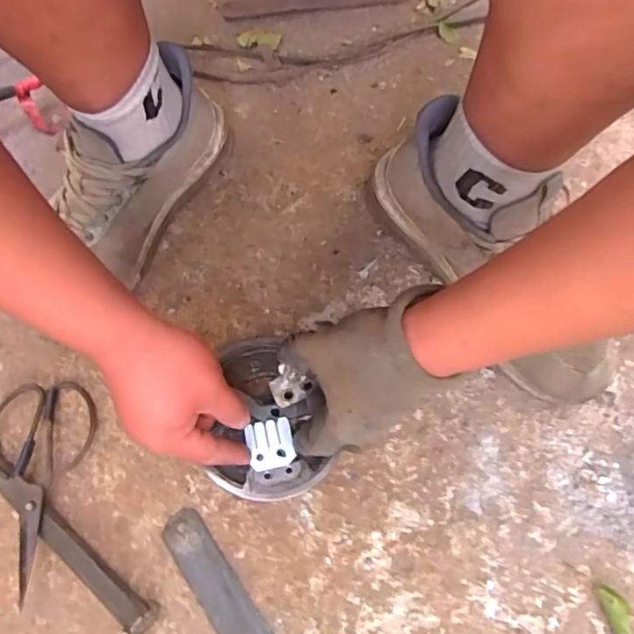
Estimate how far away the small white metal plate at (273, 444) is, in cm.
48.3
